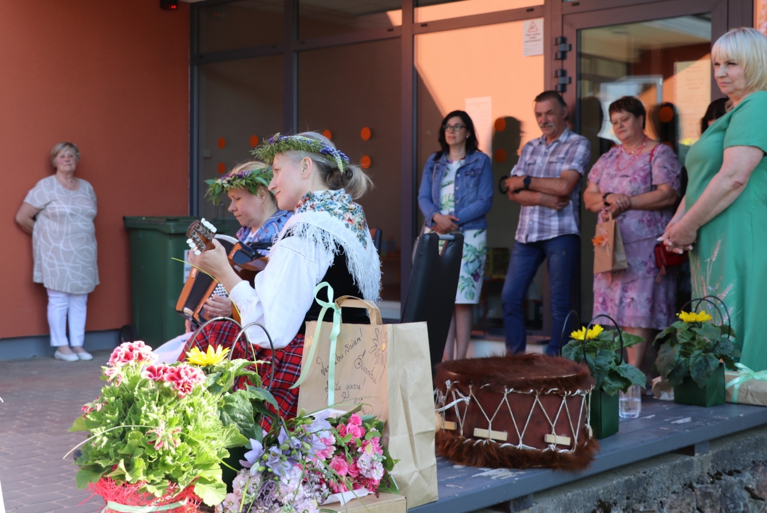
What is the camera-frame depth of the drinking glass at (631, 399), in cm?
351.8
